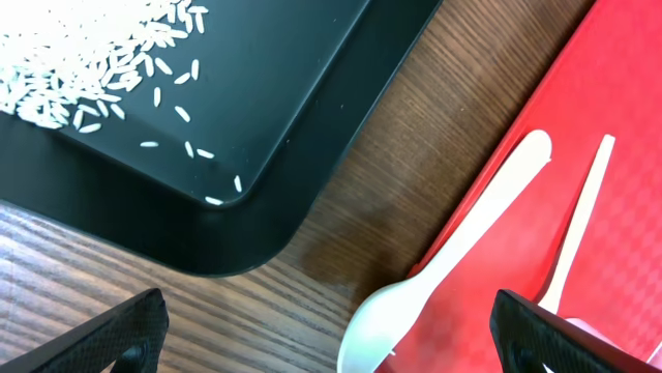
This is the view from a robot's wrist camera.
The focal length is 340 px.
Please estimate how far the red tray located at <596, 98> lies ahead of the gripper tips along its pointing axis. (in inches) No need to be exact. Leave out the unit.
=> 5
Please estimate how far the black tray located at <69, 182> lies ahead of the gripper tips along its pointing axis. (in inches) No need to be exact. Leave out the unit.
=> 1
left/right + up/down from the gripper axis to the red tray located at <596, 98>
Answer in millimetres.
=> right 149, up 35
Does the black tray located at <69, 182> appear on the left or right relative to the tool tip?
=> left
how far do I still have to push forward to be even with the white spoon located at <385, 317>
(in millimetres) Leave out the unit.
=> 38
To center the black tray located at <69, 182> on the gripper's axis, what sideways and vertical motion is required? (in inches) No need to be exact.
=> left 3, up 1
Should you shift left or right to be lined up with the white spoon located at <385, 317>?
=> right
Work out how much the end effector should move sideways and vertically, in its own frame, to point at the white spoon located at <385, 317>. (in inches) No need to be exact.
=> right 1, down 2
